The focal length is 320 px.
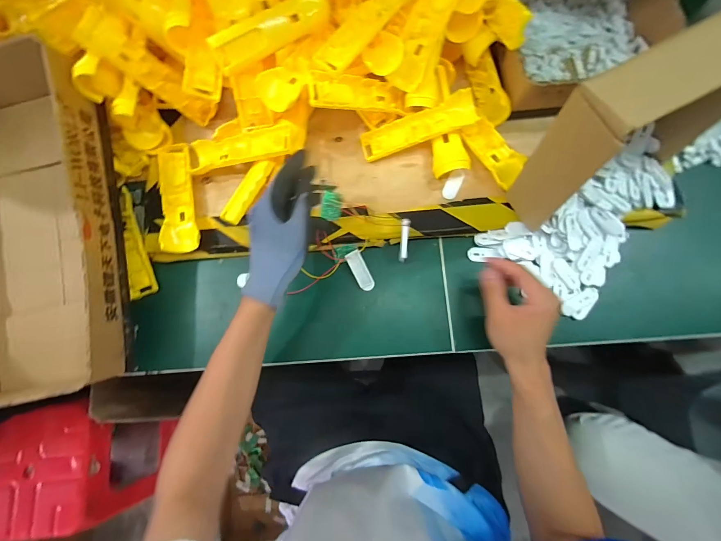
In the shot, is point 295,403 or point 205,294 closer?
point 205,294

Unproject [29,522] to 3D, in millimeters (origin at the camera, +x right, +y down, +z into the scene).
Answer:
(-711, 541, 696)

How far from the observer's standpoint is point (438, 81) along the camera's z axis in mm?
455

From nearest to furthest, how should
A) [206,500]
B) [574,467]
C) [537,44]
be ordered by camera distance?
1. [206,500]
2. [574,467]
3. [537,44]

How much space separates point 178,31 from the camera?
1.259ft

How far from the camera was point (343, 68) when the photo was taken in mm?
409

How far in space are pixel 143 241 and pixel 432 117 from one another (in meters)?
0.45

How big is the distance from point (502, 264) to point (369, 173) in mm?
229

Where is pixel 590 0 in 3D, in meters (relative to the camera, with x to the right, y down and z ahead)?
(0.350, -0.411, 0.493)

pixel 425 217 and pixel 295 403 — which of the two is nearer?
pixel 425 217

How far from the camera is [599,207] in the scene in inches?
16.52

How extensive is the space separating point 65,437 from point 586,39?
127.1cm

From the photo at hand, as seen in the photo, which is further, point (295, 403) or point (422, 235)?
point (295, 403)

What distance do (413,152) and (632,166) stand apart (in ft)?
0.94

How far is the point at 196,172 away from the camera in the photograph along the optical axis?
0.46 m

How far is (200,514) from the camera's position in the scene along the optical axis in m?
0.32

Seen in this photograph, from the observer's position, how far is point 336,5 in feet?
1.50

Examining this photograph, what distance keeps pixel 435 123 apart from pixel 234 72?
268mm

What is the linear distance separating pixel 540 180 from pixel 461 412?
1.197 ft

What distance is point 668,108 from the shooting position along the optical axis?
9.89 inches

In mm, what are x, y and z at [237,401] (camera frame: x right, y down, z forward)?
(-132, 141, 348)

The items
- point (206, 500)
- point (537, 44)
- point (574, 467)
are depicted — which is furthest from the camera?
point (537, 44)

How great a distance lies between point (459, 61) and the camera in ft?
1.63
